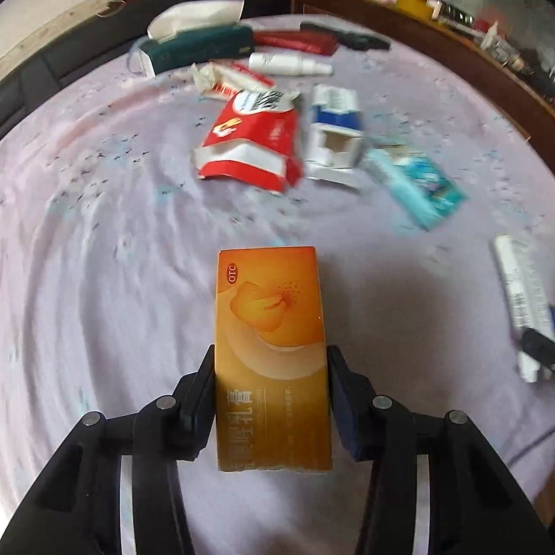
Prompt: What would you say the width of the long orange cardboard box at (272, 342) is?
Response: The breadth of the long orange cardboard box at (272, 342) is about 4.4 centimetres.

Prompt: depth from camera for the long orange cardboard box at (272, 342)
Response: The long orange cardboard box at (272, 342) appears at a camera distance of 9.9 centimetres.

